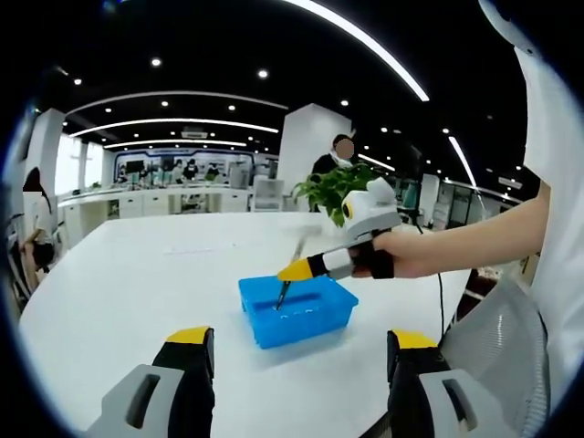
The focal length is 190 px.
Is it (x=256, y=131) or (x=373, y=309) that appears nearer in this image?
(x=373, y=309)

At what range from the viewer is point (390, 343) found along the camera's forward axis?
93 millimetres

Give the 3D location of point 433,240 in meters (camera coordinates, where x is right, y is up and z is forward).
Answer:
(0.167, -0.003, 0.205)

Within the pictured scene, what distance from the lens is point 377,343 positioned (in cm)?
25.9

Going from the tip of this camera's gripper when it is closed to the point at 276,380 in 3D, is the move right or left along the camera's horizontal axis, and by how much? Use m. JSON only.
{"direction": "left", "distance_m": 0.034}

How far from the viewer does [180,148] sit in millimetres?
3874

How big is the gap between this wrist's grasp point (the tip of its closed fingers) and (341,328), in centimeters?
20.9

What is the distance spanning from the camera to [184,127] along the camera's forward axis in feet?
11.954

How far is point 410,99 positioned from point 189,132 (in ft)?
16.168

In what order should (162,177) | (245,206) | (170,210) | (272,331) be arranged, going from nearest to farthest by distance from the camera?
1. (272,331)
2. (170,210)
3. (245,206)
4. (162,177)

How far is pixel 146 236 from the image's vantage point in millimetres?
545

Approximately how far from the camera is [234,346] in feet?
0.744

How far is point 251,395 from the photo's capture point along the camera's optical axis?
0.156m

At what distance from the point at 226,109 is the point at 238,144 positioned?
3.898 ft

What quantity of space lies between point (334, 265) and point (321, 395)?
161 mm

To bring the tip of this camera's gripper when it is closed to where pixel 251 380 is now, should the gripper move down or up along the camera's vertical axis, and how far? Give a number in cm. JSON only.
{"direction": "down", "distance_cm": 11.0}

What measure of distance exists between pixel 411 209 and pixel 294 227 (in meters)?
1.323

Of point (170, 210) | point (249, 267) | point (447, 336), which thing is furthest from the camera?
point (170, 210)

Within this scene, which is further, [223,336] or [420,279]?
[420,279]

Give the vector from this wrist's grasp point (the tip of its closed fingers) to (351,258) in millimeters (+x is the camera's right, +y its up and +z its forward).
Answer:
(56, 34, 113)

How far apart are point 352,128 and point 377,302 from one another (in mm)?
3863

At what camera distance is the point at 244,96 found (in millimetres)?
2647

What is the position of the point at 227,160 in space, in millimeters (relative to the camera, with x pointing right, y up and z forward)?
(-1946, 2030, 4444)

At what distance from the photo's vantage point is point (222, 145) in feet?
14.035

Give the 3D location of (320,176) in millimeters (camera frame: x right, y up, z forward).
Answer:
(80, 272, 817)

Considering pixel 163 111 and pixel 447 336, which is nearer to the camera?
pixel 447 336

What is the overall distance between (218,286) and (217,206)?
263.7 centimetres
